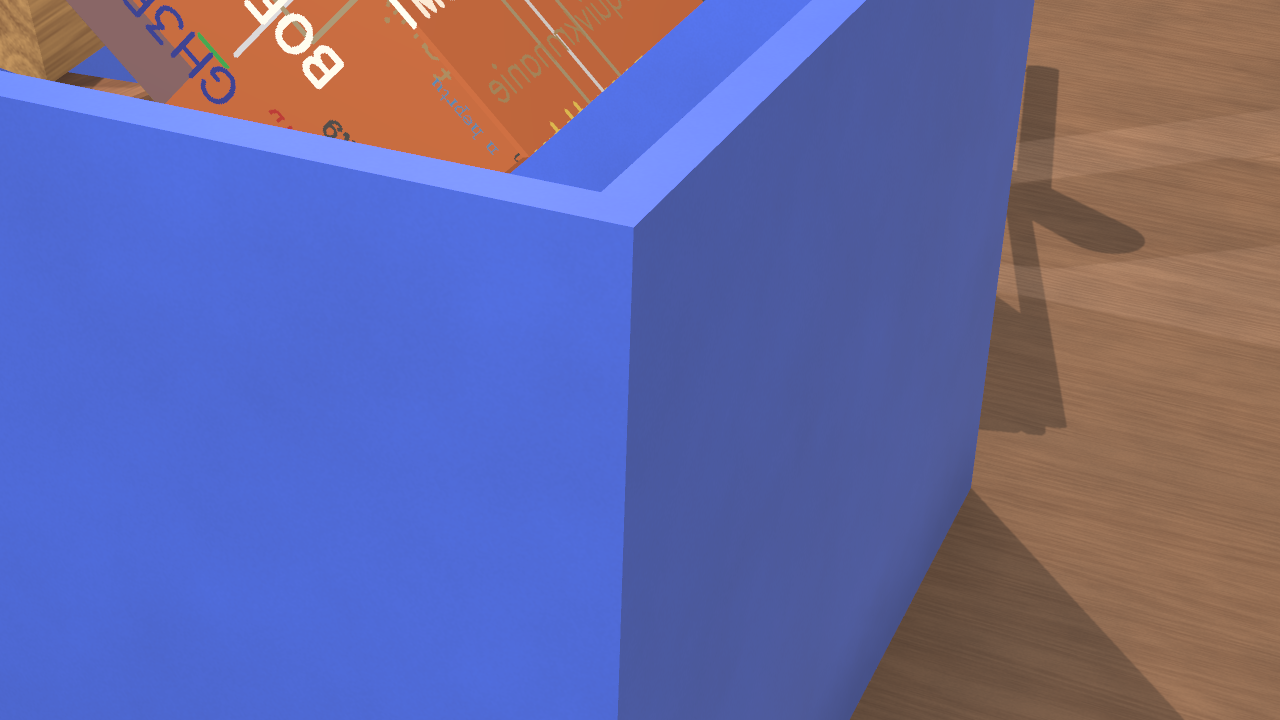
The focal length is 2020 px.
What's the depth of the spot at <761, 104> in this frame? Measure in mm. Just the number.
Answer:
359
How far into the scene is the spot at <998, 353>, counting from the camera? Measure in mm. Just the number.
Answer:
743
Is the spot at <754, 449> less than 740mm away from where the picture was taken? Answer yes or no.
Answer:
Yes
Tell me how far into the scene the spot at <603, 702> sits, measured from the camera. Measure in mm. Just the number.
Answer:
357
Where along the depth axis is the spot at <890, 388>, counting from the camera? Measure in mm. Just the number.
Answer:
512
Depth estimate for the spot at <202, 278>, please. Measure in mm. Just the number.
Answer:
351
